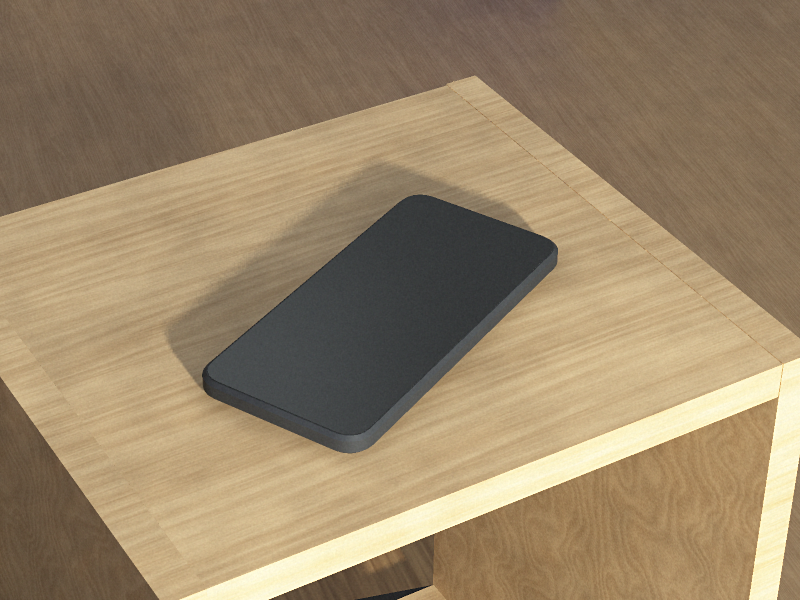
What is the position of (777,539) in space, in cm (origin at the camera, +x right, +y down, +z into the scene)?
(14.9, 9.5, 83.8)

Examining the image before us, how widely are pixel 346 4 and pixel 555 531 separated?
87.37 inches

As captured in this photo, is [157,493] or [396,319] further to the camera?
[396,319]

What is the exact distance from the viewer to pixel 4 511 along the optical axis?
0.83 meters

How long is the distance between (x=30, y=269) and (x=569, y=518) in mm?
284

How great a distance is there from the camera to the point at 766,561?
0.84 m

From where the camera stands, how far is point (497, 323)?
796 mm

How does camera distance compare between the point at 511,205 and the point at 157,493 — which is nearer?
the point at 157,493

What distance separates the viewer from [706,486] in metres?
0.85

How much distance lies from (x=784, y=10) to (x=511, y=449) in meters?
2.49

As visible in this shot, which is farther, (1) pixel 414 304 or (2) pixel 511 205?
(2) pixel 511 205

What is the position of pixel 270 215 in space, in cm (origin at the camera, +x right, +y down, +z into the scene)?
(-5.2, -3.4, 85.7)

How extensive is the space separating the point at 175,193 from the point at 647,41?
224.5 centimetres

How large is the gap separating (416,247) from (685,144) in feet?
6.68

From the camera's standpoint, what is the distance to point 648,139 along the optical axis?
282.7 centimetres

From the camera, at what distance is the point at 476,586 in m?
1.07

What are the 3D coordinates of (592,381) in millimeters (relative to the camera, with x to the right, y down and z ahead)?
(70, 30, 771)

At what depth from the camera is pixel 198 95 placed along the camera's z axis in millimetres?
2908

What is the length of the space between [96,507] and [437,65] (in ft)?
7.58

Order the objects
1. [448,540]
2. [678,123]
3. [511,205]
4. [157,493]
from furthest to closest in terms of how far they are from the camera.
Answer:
[678,123] → [448,540] → [511,205] → [157,493]

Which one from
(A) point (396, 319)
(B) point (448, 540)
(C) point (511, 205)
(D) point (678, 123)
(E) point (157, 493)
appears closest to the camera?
(E) point (157, 493)

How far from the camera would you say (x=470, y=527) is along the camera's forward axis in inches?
41.74

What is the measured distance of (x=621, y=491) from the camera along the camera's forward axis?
915mm
